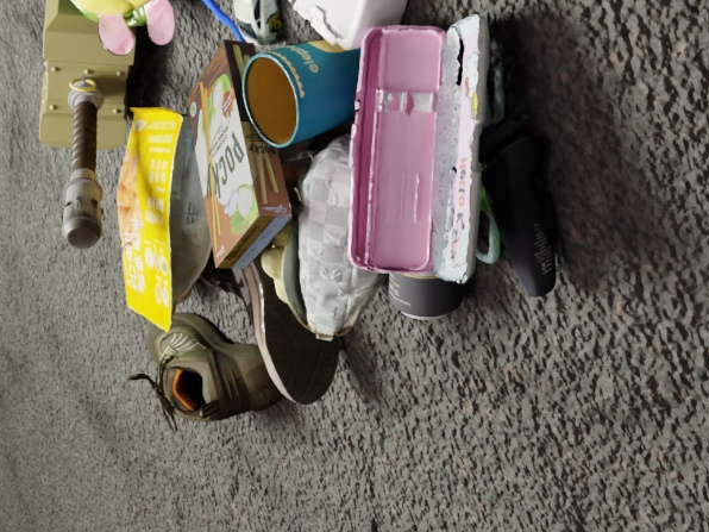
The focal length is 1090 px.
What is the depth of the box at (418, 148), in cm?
85.9
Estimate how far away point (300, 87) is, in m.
0.930
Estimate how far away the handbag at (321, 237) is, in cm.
99.2
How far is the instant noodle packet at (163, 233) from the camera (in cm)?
116.2
